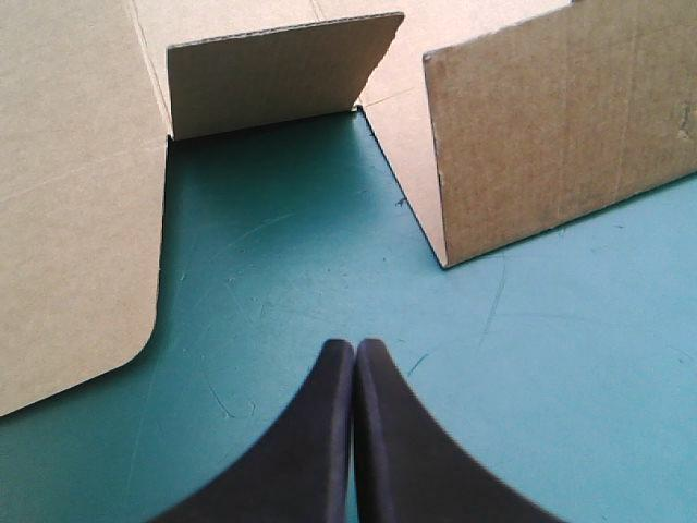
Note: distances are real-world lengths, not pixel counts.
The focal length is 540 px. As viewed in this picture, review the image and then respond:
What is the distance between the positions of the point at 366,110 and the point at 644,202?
0.143 m

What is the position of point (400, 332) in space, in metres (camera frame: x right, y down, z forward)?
(0.023, 0.042, 0.232)

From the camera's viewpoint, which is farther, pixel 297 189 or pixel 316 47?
pixel 297 189

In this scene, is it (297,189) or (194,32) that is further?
(194,32)

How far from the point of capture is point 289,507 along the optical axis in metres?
0.061

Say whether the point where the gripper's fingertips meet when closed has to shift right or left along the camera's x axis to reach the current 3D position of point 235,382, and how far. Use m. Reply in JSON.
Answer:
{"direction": "left", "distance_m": 0.048}

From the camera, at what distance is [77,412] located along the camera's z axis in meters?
0.219

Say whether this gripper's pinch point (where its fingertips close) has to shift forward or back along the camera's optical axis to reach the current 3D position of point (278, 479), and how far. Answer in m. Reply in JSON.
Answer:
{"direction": "back", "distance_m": 0.054}

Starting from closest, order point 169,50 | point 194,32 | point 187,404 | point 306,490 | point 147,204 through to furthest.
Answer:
point 306,490 < point 169,50 < point 187,404 < point 147,204 < point 194,32

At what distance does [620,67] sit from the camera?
8.33 inches

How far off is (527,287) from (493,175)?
0.181 ft

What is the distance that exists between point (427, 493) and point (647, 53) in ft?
0.684

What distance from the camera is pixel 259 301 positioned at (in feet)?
0.786

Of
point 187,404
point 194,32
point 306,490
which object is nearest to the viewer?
point 306,490

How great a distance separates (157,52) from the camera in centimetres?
30.1

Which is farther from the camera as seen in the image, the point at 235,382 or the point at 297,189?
the point at 297,189

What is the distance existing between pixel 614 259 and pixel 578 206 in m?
0.029

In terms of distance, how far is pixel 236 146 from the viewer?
0.277 m

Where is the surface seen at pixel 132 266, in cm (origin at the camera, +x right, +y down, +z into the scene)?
(-9.7, 1.4, 24.5)

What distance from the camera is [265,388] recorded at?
223 mm

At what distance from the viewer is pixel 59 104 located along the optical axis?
0.286m

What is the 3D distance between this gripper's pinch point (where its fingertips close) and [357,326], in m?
0.112

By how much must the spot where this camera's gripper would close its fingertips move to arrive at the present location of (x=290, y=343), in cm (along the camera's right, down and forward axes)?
(-2.6, 1.4, 10.8)

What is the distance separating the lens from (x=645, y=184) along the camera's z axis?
25.5 cm

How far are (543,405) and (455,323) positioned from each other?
0.047 m

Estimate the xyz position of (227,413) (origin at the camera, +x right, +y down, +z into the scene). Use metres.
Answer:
(-0.049, 0.072, 0.219)

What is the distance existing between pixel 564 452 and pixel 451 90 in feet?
0.475
